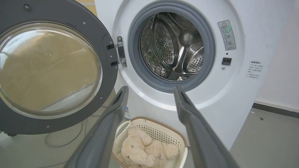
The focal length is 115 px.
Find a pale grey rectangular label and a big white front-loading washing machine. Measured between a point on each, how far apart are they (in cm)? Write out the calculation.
Pale grey rectangular label: at (226, 35), depth ≈ 30.9 cm
Big white front-loading washing machine: at (233, 93), depth ≈ 35.2 cm
Gap across the image ≈ 17.3 cm
Depth gap = 35.2 - 30.9 = 4.3 cm
Distance = √(gap across the image² + depth gap²) = √(17.3² + 4.3²) = 17.8 cm
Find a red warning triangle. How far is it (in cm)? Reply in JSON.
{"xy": [224, 23], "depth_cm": 30.0}
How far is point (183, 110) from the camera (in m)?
0.09
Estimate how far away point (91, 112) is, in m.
0.50
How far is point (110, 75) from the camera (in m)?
0.51
